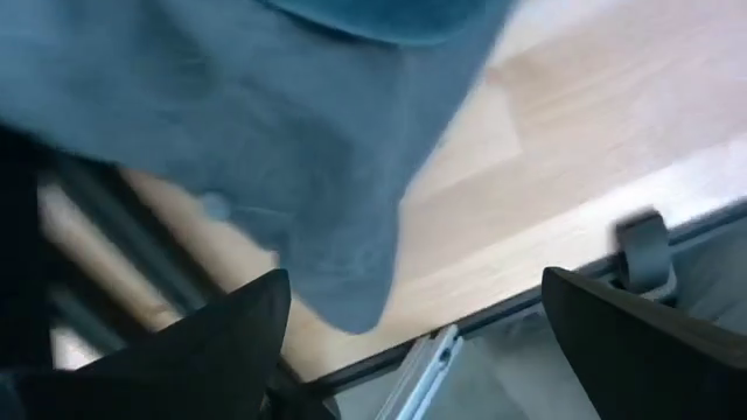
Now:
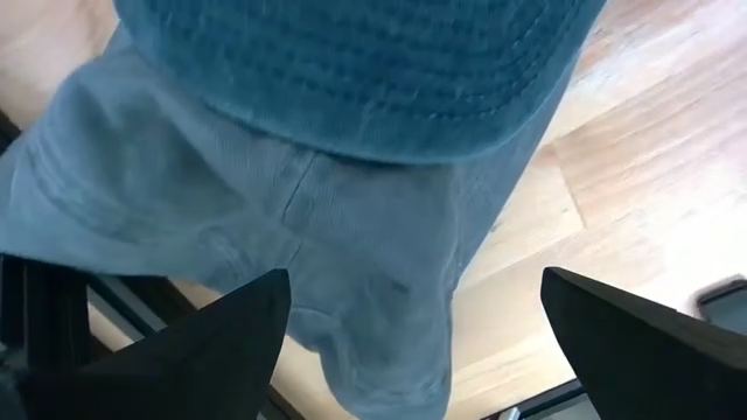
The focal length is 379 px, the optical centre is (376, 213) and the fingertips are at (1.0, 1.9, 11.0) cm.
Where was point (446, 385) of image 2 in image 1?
[387, 268]
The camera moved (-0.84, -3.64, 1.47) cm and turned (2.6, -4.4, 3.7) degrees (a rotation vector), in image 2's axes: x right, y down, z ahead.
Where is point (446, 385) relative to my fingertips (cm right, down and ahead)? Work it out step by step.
Same point in image 1: (387, 268)
Lens distortion: small
Without the rotation = (387, 268) rotated by (-2.6, 4.4, -3.7) degrees = (421, 284)
Shift in y = 284 − 385 = -101 px
Pixels from centre = 284 − 213 = 71 px
Depth = (focal length × move down − pixels from centre × move ahead) / shift = (379 × (-3.64) − 71 × 1.47) / (-101) = (-1379.56 − 104.37) / (-101) = -1483.93 / (-101) = 14.7 cm
Right of the camera = (x − centre x) × depth / focal length = (446 − 376) × 14.7 / 379 = 2.7 cm
Down from the camera = (y − centre y) × depth / focal length = (385 − 213) × 14.7 / 379 = 6.7 cm
Offset = (right, down, depth) − fingertips = (2.7, 6.7, 14.7) − (1.0, 1.9, 11.0) = (1.7, 4.8, 3.7) cm
If I closed now, would that point be between the fingertips? no
